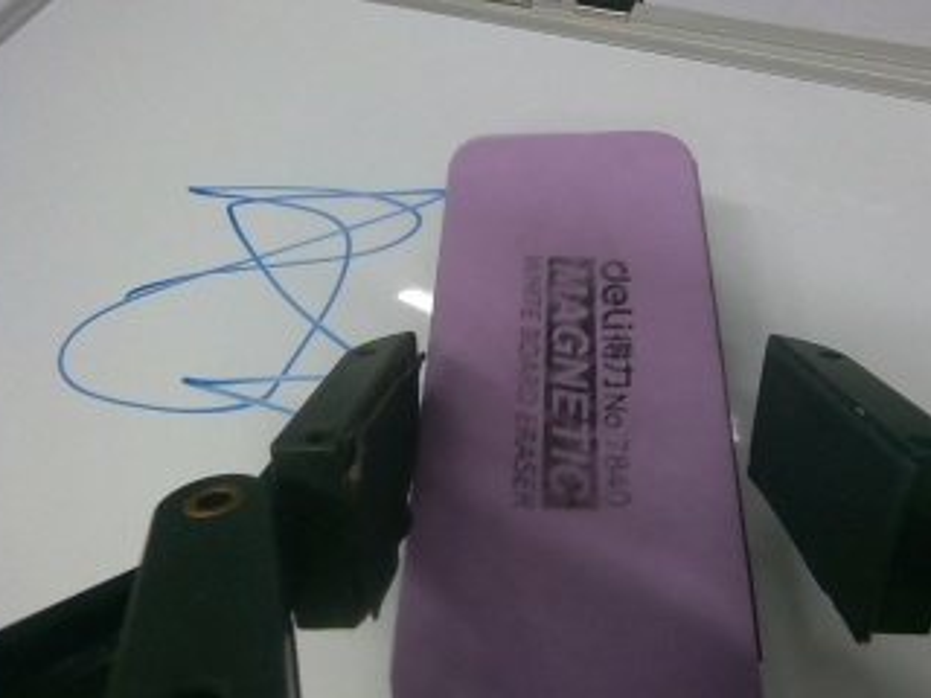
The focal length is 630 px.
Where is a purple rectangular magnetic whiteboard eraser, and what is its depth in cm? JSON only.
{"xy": [574, 597], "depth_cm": 7.7}
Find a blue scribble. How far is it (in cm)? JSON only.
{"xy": [306, 199], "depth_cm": 18.1}
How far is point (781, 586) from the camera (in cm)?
10.1
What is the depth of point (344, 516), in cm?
6.8
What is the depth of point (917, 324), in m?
0.132
